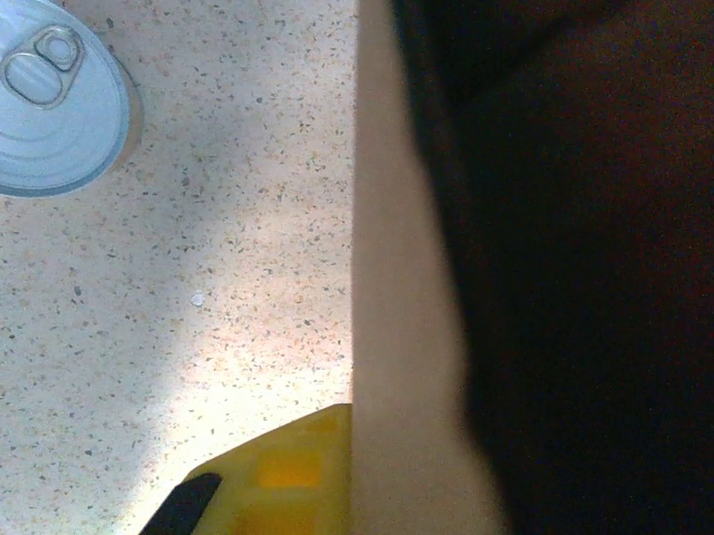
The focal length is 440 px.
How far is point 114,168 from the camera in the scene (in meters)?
0.232

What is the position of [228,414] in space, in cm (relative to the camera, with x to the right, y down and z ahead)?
(-8.7, 10.0, 29.2)

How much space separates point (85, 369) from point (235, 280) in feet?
0.330

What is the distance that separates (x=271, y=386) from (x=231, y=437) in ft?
0.148

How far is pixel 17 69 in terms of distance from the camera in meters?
0.160

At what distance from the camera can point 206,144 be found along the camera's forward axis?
0.245m

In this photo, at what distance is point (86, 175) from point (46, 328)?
0.374 ft

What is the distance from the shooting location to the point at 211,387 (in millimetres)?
283

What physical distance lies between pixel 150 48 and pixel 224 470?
0.232 m

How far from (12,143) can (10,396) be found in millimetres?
156

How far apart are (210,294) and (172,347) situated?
0.040m

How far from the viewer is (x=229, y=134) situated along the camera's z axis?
9.75 inches

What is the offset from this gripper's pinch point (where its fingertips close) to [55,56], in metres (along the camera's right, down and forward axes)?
(-0.115, -0.114, 0.069)

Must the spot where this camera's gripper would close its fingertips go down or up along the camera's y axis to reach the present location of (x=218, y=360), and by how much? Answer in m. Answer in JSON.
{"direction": "down", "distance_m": 0.026}

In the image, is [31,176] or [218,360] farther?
[218,360]

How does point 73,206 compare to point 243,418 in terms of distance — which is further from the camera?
point 243,418

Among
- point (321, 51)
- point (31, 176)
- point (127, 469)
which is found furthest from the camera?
point (127, 469)

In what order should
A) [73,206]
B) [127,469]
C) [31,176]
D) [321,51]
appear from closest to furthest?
1. [31,176]
2. [73,206]
3. [321,51]
4. [127,469]

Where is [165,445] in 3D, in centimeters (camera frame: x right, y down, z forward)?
(-12.5, 11.7, 28.2)

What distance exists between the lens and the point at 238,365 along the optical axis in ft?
0.938

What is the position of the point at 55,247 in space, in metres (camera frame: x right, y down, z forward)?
(-0.162, -0.010, 0.231)

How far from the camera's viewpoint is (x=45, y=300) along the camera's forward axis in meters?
0.236

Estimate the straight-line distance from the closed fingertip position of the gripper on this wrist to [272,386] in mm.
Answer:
220

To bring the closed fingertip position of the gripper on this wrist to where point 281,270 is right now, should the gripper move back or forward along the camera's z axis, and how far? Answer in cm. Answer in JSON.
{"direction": "forward", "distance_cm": 18.7}

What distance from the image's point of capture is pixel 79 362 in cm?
25.1

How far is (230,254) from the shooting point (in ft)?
0.872

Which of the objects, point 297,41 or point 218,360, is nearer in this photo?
point 297,41
